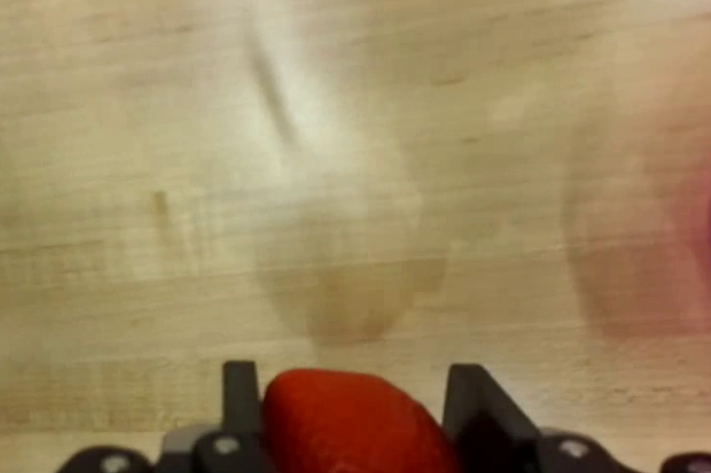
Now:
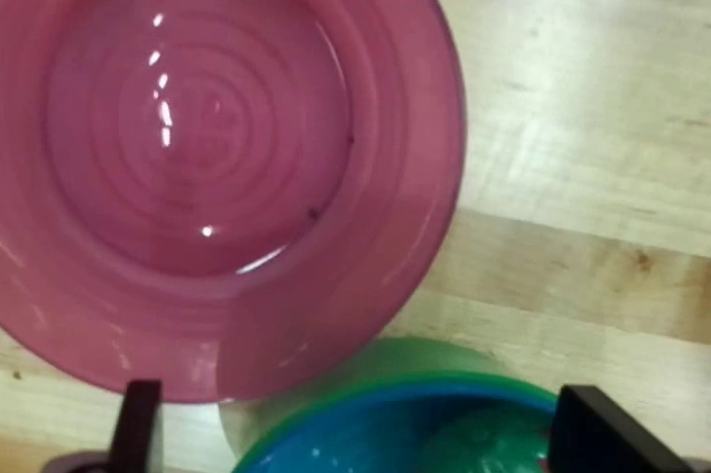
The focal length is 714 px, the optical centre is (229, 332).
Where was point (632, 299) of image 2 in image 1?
out of view
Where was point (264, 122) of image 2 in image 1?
out of view
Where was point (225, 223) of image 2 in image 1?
out of view
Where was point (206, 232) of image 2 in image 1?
out of view
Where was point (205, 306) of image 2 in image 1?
out of view
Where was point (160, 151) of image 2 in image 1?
out of view
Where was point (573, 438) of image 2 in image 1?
on the gripper
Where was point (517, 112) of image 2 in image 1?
out of view
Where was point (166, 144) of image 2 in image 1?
out of view
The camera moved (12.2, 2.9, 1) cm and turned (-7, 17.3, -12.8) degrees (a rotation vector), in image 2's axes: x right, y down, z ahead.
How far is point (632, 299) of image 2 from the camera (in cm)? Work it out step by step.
In image 1: out of view, so can't triangulate
Depth by eye ≈ 21.5 cm
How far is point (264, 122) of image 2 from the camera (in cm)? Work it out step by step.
In image 1: out of view, so can't triangulate
Depth by eye ≈ 19.3 cm
